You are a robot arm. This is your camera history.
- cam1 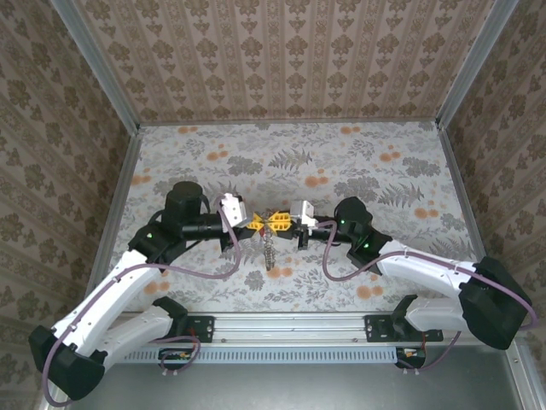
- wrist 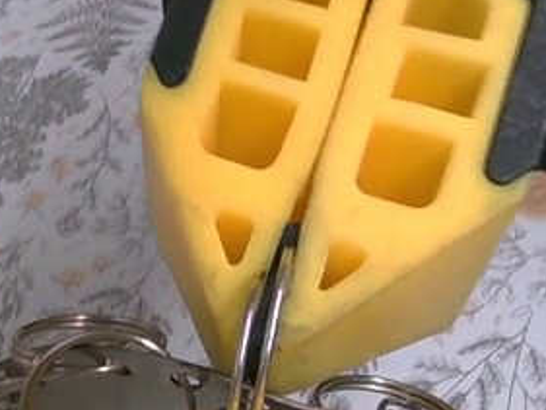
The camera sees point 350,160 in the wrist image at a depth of 9.5 centimeters.
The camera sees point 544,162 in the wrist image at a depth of 15.8 centimeters.
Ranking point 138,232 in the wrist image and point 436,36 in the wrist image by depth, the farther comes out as point 138,232 in the wrist image.
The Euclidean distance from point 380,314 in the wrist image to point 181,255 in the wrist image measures 2.7 centimeters.
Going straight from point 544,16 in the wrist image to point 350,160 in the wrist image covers 3.2 centimeters.
